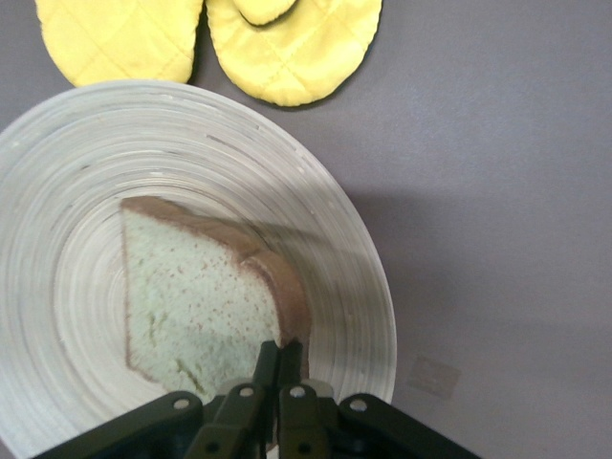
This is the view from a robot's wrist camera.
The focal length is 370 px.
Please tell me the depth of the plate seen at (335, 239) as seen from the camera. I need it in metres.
0.198 m

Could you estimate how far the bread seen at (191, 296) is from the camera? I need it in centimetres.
18.6 cm

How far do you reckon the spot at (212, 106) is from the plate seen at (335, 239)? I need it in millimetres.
95 mm

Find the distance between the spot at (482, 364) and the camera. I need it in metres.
0.235 m

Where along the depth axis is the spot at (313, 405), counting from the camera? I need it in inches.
4.4 in

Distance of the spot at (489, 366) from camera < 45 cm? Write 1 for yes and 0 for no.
1

